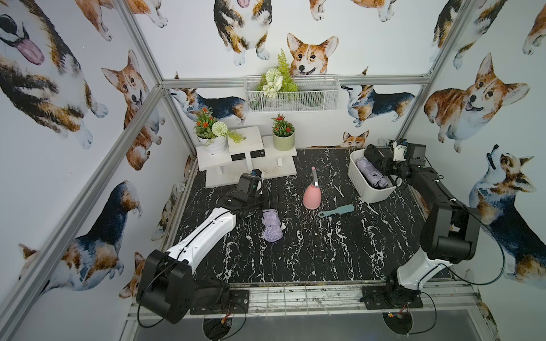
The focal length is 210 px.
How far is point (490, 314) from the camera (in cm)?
70.7
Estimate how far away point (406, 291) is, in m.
0.65
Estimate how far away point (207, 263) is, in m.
0.84
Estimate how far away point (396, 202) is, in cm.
102.2
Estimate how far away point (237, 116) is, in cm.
110.4
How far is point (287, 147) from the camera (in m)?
1.00
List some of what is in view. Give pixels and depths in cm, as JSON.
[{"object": "white pot red flowers", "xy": [213, 133], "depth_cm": 89.7}, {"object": "fern and white flowers", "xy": [275, 80], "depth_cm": 80.7}, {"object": "green pot red flowers", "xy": [283, 132], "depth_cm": 92.7}]
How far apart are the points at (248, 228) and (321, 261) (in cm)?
33.5
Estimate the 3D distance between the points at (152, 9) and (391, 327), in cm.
135.8
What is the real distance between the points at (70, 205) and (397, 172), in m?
1.01
